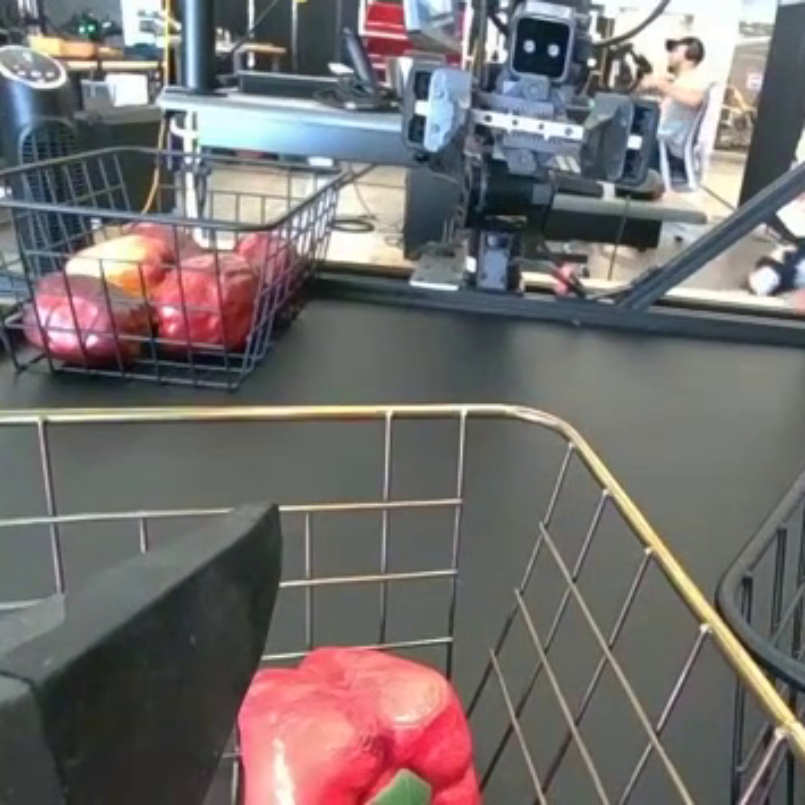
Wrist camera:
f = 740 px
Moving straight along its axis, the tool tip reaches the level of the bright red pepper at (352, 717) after six centimetres.
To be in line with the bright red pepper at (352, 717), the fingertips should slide five centimetres to the left.
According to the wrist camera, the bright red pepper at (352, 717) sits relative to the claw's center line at ten centimetres down.
